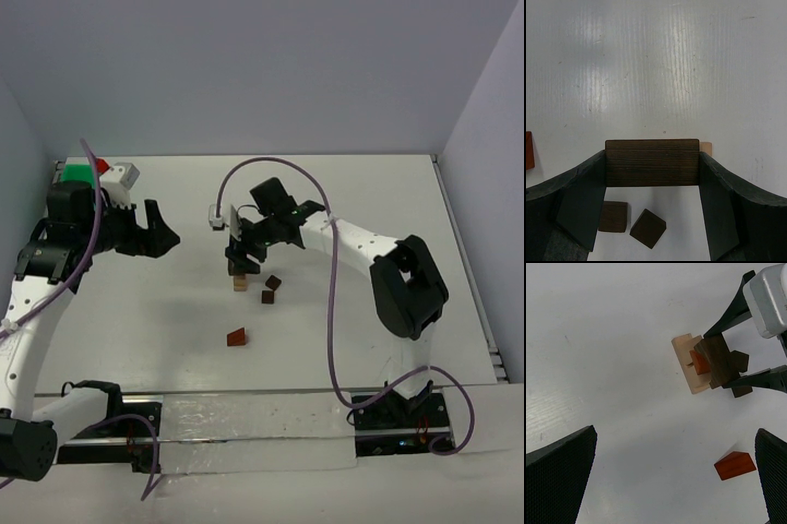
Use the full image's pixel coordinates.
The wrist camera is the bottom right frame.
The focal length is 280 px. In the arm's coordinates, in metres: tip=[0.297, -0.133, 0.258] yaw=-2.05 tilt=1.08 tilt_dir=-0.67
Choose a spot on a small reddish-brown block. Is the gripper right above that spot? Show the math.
Small reddish-brown block: pixel (700, 362)
Spot straight below the gripper: (620, 438)
Error right in the image ≈ 0.094 m
Error up in the image ≈ 0.102 m
Image right, in the arm's axes = (cos(yaw), sin(yaw)) = (cos(-2.05), sin(-2.05)) = (-0.461, -0.887)
Image up, in the arm's axes = (-sin(yaw), cos(yaw)) = (0.887, -0.461)
Move = error right × image right + error up × image up = 0.094 × (-0.461, -0.887) + 0.102 × (0.887, -0.461) = (0.047, -0.130) m
New position = tip + move = (0.297, -0.133) + (0.047, -0.130) = (0.344, -0.263) m
Length of the move = √(0.047² + (-0.130)²) = 0.138 m
Lined up (within 0.02 m)? 0.138 ≥ 0.02, so no
